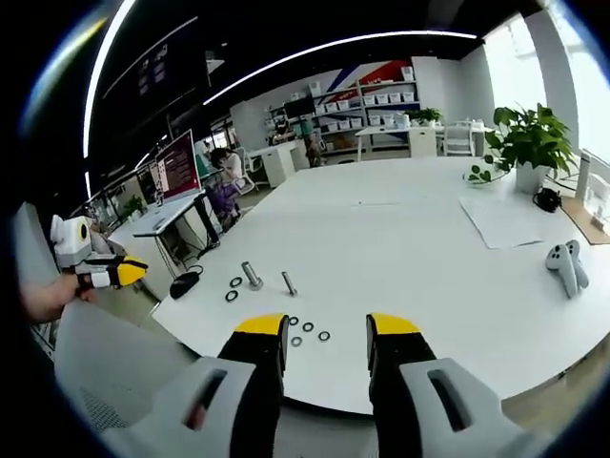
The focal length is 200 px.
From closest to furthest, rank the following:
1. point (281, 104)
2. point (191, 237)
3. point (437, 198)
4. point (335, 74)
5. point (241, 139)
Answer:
point (437, 198)
point (191, 237)
point (335, 74)
point (281, 104)
point (241, 139)

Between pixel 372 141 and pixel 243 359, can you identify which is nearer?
pixel 243 359

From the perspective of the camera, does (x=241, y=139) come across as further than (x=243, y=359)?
Yes

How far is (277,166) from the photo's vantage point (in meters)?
4.012

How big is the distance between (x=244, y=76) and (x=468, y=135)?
16.902ft

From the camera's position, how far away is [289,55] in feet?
10.971

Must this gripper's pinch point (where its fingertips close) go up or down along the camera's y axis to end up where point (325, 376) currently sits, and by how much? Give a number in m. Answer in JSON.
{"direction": "down", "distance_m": 0.157}

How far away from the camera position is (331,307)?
1.085 ft

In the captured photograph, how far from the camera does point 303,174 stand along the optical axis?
3.969ft

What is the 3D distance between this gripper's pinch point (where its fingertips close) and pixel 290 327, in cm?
22.7

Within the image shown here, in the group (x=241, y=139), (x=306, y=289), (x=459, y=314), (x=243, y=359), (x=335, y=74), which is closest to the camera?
(x=243, y=359)

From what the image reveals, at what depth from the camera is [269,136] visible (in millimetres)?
4970

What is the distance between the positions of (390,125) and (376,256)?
13.957 ft

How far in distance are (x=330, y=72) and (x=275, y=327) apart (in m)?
5.512

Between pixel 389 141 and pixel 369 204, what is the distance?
464.9cm

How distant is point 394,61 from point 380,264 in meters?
5.353

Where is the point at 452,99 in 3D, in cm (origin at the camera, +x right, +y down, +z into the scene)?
(322.8, -297.8, 321.2)

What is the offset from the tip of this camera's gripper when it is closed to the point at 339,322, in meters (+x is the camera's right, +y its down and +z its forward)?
(0.027, 0.106, 0.172)

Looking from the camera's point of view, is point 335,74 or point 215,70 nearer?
point 215,70

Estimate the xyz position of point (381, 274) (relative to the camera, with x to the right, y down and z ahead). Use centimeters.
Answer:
(12.9, 9.8, 37.2)

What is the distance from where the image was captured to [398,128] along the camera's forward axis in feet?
11.338

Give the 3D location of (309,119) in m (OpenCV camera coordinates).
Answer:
(-0.188, -2.709, 4.641)

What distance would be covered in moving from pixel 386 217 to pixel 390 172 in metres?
0.435

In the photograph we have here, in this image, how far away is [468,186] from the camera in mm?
596

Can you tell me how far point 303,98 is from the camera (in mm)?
4231

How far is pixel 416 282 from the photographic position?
326mm

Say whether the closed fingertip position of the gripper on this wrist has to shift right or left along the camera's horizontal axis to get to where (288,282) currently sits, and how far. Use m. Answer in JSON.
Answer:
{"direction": "left", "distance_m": 0.065}
